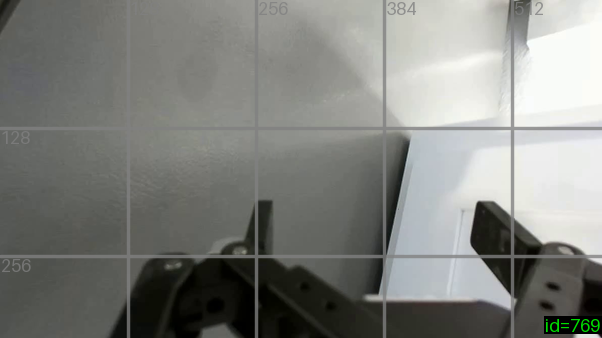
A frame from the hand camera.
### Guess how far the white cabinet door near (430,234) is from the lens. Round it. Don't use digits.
thirty-four centimetres

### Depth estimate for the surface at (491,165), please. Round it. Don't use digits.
thirty-two centimetres

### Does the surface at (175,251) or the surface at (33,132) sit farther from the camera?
the surface at (175,251)

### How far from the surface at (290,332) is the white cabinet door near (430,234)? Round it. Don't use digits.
twenty-seven centimetres

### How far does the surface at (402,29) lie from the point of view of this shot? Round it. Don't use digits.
forty-three centimetres

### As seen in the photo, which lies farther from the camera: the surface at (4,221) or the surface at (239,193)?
the surface at (239,193)

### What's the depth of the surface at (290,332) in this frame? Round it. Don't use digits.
ten centimetres

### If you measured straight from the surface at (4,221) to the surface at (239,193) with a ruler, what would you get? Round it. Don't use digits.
fourteen centimetres

